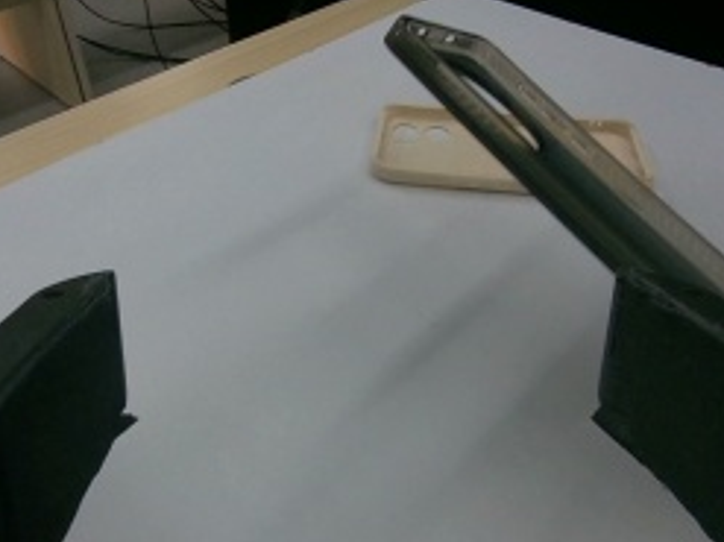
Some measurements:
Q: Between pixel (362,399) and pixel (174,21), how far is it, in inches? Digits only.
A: 84.3
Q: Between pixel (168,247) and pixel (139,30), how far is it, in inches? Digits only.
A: 78.3
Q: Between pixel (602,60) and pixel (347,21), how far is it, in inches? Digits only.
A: 9.6
